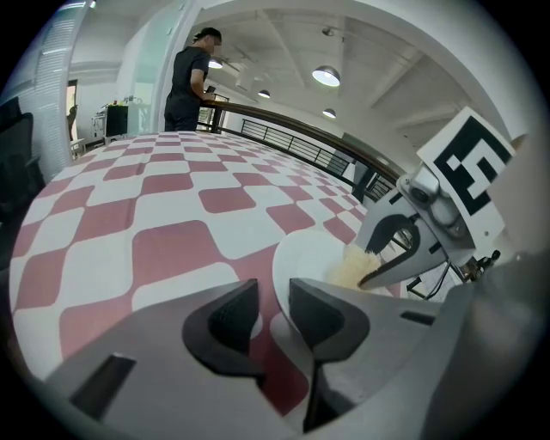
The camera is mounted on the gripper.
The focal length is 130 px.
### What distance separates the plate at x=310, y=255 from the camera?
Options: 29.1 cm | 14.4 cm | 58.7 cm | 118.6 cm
14.4 cm

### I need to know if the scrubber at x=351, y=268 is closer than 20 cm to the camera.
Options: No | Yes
Yes

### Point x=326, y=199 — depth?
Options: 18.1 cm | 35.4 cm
35.4 cm

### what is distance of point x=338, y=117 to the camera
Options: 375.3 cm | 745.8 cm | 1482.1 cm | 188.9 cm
375.3 cm

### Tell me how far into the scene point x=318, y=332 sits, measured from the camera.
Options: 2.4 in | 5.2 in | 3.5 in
2.4 in

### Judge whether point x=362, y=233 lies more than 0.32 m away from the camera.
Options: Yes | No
No

